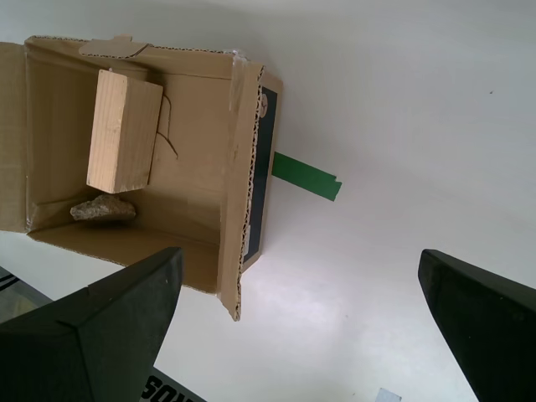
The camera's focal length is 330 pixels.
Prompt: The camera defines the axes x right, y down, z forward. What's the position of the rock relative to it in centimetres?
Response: (-19.5, 0.4, 37.6)

